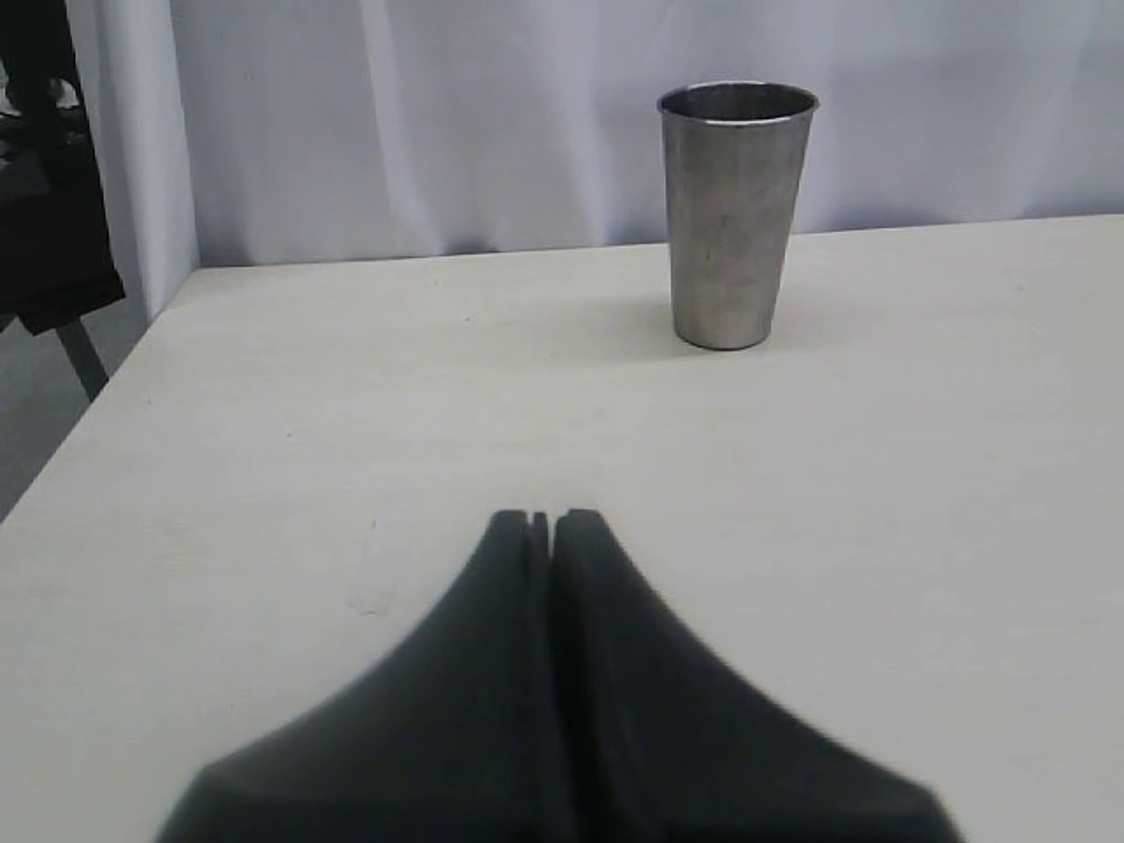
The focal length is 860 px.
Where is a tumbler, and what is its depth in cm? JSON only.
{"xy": [736, 211], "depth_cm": 48.2}
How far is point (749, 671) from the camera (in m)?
0.330
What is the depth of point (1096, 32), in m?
0.622
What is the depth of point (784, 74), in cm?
63.5
